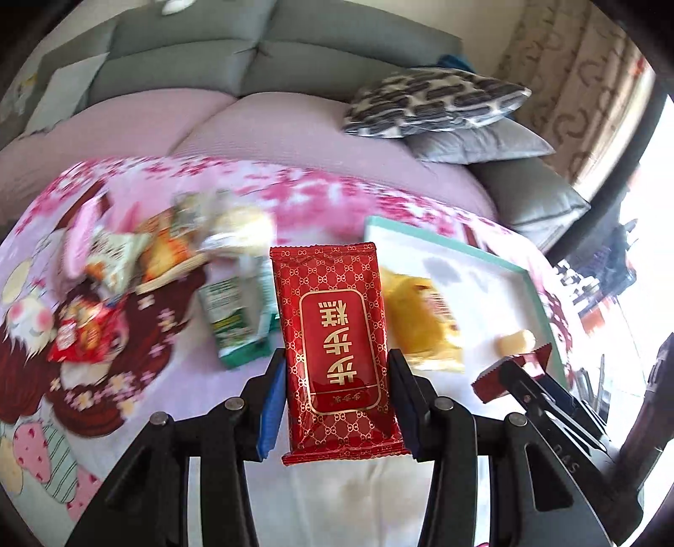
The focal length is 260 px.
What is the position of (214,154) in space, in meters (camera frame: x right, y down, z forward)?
(-0.204, -0.229, 0.358)

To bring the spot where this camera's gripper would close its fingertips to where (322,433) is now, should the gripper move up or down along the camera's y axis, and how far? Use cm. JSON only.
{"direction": "down", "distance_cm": 2.8}

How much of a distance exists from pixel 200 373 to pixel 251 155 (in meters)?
0.349

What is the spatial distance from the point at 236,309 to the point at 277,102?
0.666 m

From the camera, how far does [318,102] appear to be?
2.058 feet

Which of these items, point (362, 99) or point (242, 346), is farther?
point (362, 99)

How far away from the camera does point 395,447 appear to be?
3.93 inches

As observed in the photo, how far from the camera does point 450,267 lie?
12.48 inches

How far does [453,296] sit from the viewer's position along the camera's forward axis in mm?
287

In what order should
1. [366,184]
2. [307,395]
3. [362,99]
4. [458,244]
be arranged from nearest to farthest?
[307,395]
[458,244]
[366,184]
[362,99]

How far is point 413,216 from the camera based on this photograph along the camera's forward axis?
0.363 meters

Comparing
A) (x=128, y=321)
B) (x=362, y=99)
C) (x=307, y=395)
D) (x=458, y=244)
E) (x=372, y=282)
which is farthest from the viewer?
(x=362, y=99)

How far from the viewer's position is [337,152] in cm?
42.4

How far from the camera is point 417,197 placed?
403mm

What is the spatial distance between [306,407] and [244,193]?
11.00 inches

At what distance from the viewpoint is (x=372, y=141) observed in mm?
475

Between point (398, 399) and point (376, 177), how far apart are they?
0.400m

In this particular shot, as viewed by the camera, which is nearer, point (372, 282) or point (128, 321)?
point (372, 282)

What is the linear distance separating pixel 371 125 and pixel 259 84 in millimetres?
539

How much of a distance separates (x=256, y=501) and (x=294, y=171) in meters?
0.395

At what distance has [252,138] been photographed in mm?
398

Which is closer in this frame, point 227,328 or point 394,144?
point 227,328

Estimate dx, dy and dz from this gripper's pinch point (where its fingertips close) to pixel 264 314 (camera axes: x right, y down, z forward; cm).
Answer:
(-4.7, -1.8, 3.8)

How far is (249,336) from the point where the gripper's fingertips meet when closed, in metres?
0.076

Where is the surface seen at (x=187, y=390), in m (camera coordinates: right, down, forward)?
(-0.111, 0.075, 0.160)

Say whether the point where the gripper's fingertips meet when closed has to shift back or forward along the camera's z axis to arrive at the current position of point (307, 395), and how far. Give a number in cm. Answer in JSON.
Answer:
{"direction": "back", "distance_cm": 2.3}

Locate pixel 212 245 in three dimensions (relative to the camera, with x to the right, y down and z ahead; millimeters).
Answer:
(-98, -36, 188)
